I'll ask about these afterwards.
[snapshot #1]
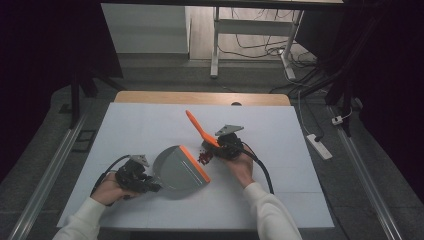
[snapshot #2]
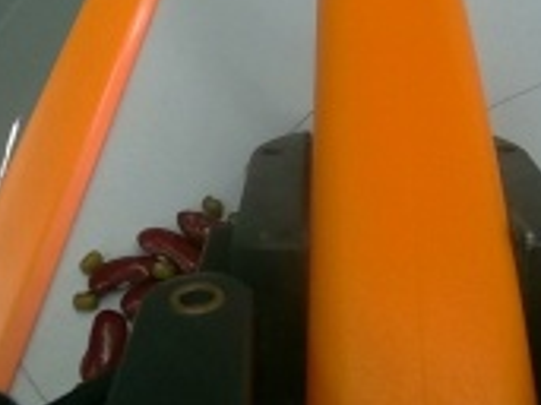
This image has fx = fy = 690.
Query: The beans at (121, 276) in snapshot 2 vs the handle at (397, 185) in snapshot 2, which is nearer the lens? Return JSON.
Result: {"value": "handle"}
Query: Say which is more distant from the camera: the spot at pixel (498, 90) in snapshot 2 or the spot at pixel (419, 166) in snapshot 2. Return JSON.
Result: {"value": "spot at pixel (498, 90) in snapshot 2"}
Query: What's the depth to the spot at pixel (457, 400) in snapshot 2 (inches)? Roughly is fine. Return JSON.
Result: {"value_in": 3}
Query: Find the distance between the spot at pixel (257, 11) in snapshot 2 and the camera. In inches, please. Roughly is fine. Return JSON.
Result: {"value_in": 7}
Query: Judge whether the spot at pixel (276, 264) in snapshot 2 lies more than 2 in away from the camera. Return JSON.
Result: {"value": true}
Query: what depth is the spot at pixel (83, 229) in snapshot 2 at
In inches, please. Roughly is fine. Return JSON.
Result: {"value_in": 6}
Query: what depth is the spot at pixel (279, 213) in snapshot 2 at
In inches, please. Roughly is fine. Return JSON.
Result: {"value_in": 3}
